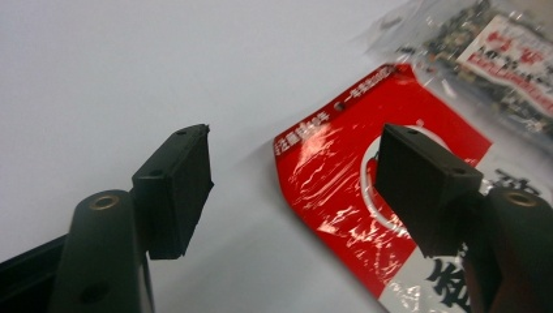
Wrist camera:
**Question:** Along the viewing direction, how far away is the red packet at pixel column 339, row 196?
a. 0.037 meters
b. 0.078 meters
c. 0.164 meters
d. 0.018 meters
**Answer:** c

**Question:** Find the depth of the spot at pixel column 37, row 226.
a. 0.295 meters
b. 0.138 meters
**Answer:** b

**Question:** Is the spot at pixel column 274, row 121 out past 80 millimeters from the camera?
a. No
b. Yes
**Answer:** b

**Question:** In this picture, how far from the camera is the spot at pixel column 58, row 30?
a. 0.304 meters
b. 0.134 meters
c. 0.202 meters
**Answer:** c

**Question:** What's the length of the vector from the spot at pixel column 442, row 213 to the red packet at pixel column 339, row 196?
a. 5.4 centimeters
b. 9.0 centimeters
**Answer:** b

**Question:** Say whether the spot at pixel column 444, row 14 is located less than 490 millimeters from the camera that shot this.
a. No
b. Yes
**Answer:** b

